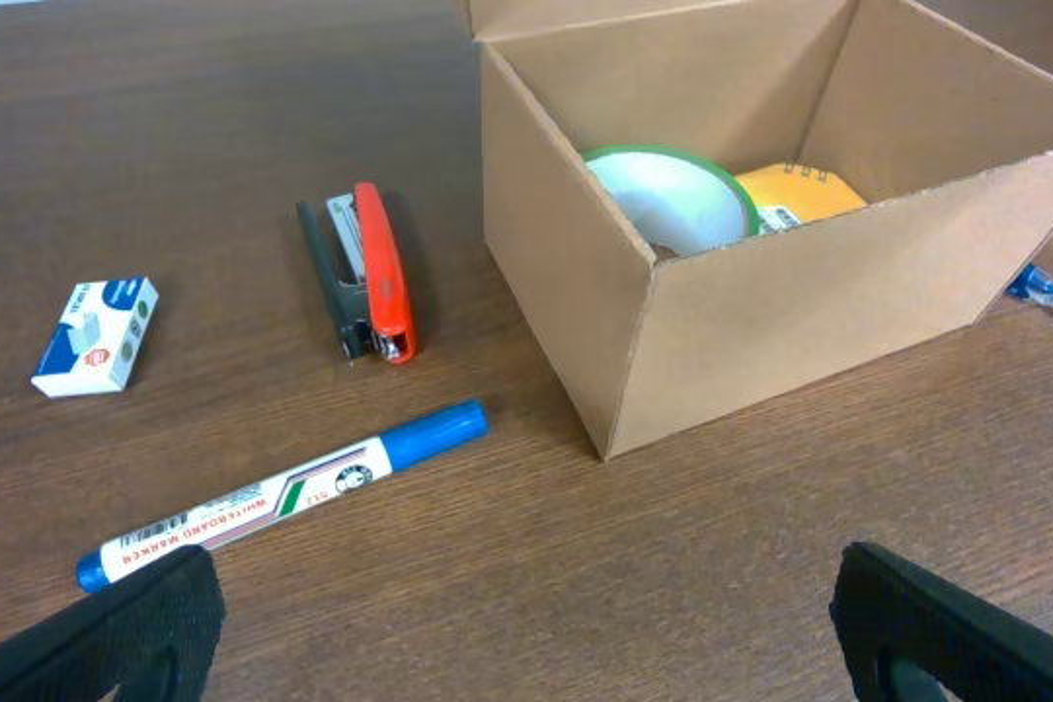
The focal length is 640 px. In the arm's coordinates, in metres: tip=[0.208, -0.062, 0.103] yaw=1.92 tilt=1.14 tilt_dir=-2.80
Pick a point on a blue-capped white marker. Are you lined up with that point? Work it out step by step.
Blue-capped white marker: at (293, 490)
Going straight down, the gripper lands: below the image
Error right in the image ≈ -0.079 m
Error up in the image ≈ 0.065 m
Image right, in the arm's axes = (cos(yaw), sin(yaw)) = (cos(1.92), sin(1.92)) = (-0.342, 0.940)
Image up, in the arm's axes = (-sin(yaw), cos(yaw)) = (-0.940, -0.342)
Move = error right × image right + error up × image up = -0.079 × (-0.342, 0.940) + 0.065 × (-0.940, -0.342) = (-0.034, -0.096) m
Goal = tip + move = (0.208, -0.062) + (-0.034, -0.096) = (0.174, -0.158) m
Distance to move = √((-0.034)² + (-0.096)²) = 0.102 m
Lined up (within 0.02 m)? 0.102 ≥ 0.02, so no
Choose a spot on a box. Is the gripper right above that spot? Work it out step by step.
Box: at (102, 324)
Going straight down, the gripper lands: below the image
Error right in the image ≈ -0.173 m
Error up in the image ≈ 0.134 m
Image right, in the arm's axes = (cos(yaw), sin(yaw)) = (cos(1.92), sin(1.92)) = (-0.342, 0.940)
Image up, in the arm's axes = (-sin(yaw), cos(yaw)) = (-0.940, -0.342)
Move = error right × image right + error up × image up = -0.173 × (-0.342, 0.940) + 0.134 × (-0.940, -0.342) = (-0.067, -0.208) m
Goal = tip + move = (0.208, -0.062) + (-0.067, -0.208) = (0.141, -0.270) m
Distance to move = √((-0.067)² + (-0.208)²) = 0.219 m
Lined up (within 0.02 m)? 0.219 ≥ 0.02, so no
